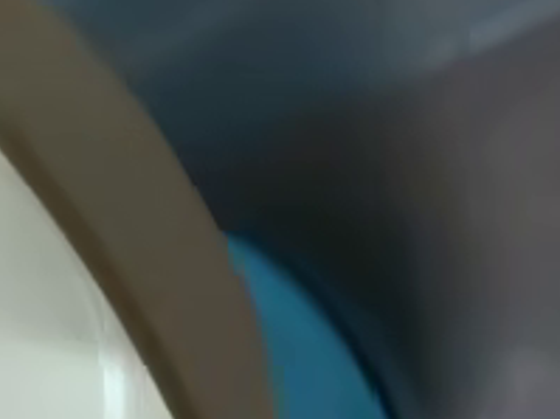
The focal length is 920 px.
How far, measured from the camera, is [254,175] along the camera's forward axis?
0.288 m

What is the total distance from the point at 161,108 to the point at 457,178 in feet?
0.330

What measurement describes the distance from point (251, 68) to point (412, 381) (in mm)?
108

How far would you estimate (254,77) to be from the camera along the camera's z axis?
0.288m

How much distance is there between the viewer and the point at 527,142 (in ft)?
0.835

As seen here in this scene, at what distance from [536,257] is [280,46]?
100 millimetres

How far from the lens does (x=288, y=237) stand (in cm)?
28.4

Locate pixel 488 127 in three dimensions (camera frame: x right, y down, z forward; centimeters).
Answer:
(5.9, -2.3, 25.9)

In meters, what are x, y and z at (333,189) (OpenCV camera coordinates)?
(0.016, -0.006, 0.278)

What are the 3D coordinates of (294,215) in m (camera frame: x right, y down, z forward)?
(0.004, 0.002, 0.283)

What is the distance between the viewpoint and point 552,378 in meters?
0.252

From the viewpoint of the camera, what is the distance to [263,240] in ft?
0.943

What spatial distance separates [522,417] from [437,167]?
7.5cm

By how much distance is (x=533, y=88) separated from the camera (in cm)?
25.4

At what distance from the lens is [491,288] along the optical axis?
0.259 metres

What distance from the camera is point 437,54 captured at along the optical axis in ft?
0.868
